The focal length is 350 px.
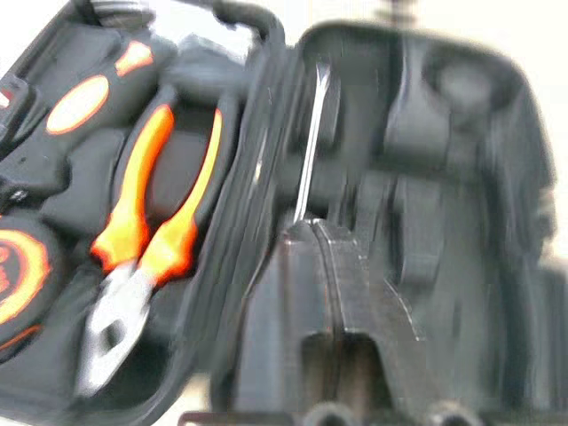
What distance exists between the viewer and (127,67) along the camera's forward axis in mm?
190

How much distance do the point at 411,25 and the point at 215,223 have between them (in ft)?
0.609

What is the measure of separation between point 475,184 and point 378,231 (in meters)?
0.064

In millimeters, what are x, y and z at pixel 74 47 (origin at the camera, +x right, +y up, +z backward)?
(-118, 95, -196)

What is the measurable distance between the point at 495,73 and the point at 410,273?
144 mm

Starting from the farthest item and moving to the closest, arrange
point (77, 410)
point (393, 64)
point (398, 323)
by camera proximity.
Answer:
point (393, 64)
point (77, 410)
point (398, 323)

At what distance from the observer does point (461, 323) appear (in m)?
0.152

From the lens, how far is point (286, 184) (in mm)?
167

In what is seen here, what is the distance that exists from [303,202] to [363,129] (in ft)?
0.181

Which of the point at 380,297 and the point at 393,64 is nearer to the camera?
the point at 380,297

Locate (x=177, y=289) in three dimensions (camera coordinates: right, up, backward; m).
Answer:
(-0.043, -0.031, -0.143)

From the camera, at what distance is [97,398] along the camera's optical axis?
125 millimetres

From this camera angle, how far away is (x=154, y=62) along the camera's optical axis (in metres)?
0.194

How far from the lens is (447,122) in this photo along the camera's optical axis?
7.43 inches

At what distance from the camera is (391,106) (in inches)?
7.54

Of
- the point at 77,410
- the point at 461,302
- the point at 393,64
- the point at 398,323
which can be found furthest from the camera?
the point at 393,64

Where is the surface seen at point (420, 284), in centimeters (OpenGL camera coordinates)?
(6.0, -3.1, -15.1)

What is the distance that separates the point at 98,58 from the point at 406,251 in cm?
19.2

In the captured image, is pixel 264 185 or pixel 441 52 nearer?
pixel 264 185

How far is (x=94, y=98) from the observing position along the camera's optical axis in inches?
7.00

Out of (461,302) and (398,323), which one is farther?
(461,302)

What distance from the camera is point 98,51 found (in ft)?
0.641

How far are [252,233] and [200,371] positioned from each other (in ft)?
0.188
